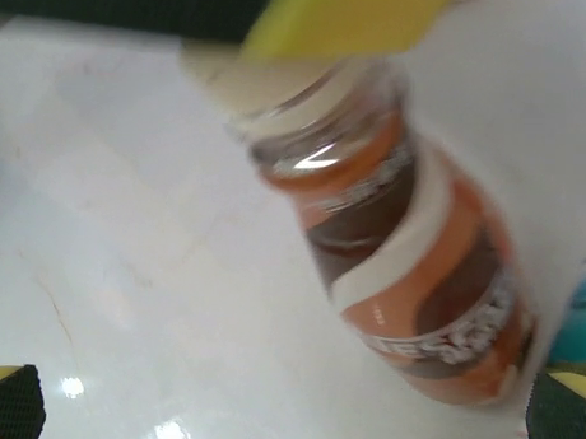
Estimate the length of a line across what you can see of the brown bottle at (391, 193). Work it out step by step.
True span ≈ 4.0 cm
Opposite edges: (310, 244), (447, 159)
Span in the image = sqrt((447 - 310)^2 + (244 - 159)^2) = 161 px
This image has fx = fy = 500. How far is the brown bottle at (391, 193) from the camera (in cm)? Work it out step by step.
Depth = focal length * true span / span in the image = 500 * 4.0 / 161 = 12.4 cm
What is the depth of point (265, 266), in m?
0.258
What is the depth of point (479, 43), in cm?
28.7
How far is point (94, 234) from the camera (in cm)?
31.4
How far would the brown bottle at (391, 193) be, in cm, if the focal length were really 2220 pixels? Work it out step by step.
Depth = focal length * true span / span in the image = 2220 * 4.0 / 161 = 55.2 cm
